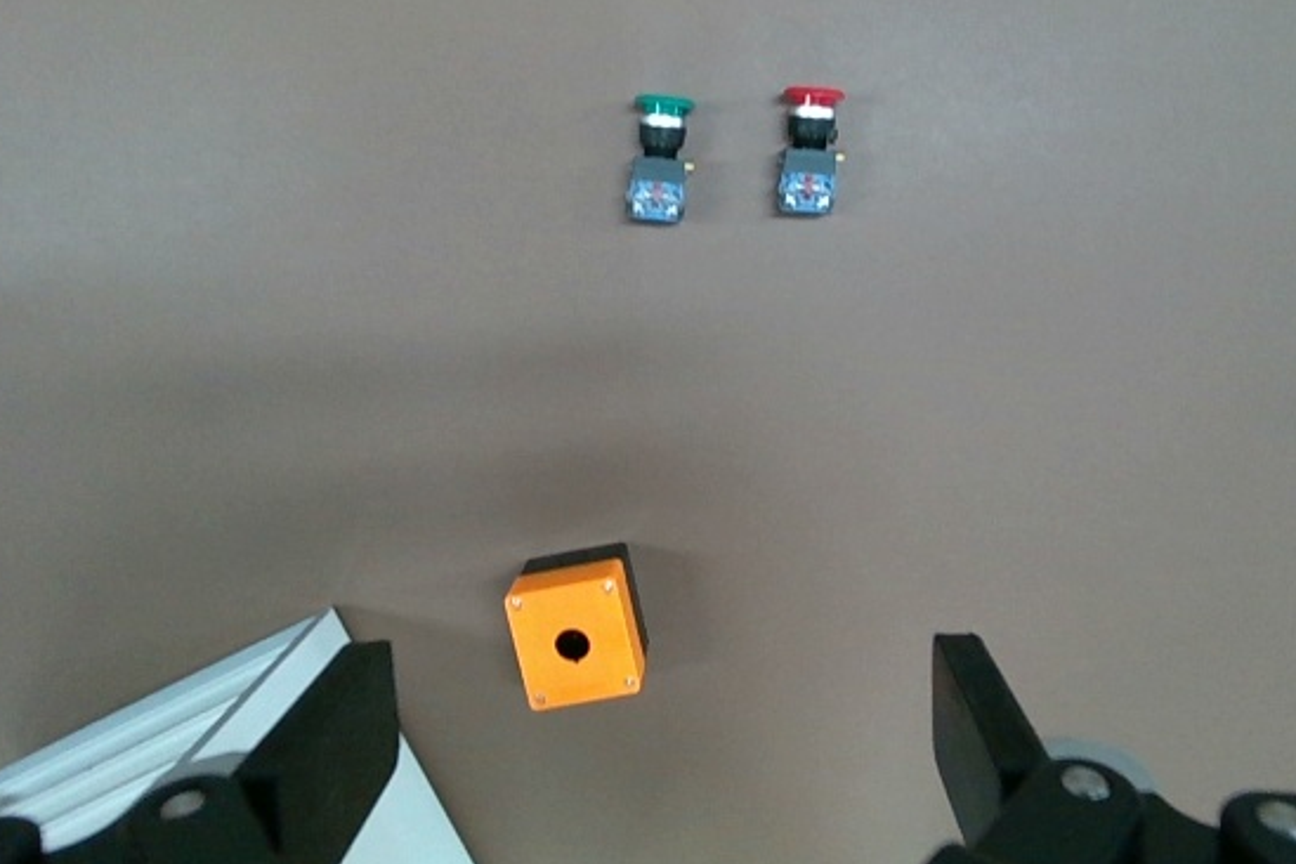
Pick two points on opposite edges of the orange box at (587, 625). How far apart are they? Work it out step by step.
Actual size ≈ 8.1 cm
Edge pixels: (513, 639), (641, 616)
Apparent size = √((641 − 513)² + (639 − 616)²) = 130 px
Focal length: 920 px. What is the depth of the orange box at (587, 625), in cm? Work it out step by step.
Depth = focal length × actual size ÷ apparent size = 920 × 8.1 ÷ 130 = 57.3 cm
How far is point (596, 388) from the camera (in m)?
0.615
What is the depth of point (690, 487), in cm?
62.3
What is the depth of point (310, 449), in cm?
62.3
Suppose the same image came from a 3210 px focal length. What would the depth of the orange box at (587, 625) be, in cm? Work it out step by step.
Depth = focal length × actual size ÷ apparent size = 3210 × 8.1 ÷ 130 = 200.0 cm
